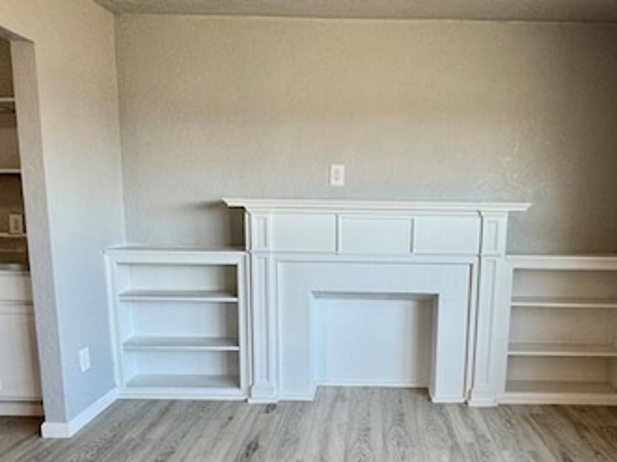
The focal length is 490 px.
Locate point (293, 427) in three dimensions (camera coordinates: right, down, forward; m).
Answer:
(-0.07, 1.16, 2.78)

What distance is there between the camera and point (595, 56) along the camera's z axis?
308cm

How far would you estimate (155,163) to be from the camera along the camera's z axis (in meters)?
3.50

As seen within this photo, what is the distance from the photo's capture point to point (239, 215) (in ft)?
11.3

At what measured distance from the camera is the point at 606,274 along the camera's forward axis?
3077 millimetres

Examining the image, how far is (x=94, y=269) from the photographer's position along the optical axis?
314cm

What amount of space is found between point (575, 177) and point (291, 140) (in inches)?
75.3

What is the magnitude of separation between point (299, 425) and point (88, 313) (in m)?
1.41

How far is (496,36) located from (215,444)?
301 centimetres

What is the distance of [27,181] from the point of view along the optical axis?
2708 mm

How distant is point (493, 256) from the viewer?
2.95m

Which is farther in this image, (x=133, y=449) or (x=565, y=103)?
(x=565, y=103)

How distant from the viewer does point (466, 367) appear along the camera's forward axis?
3.02 metres

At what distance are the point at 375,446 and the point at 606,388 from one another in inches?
69.1

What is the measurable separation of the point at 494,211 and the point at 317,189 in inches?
46.2

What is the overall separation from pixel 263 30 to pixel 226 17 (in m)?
0.25

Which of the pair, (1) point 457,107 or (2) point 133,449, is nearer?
(2) point 133,449

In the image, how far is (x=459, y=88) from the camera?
3221mm

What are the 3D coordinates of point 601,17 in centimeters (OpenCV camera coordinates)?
(183, -131, 299)

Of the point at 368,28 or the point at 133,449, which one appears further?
the point at 368,28

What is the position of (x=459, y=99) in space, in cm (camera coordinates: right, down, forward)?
(101, -84, 322)
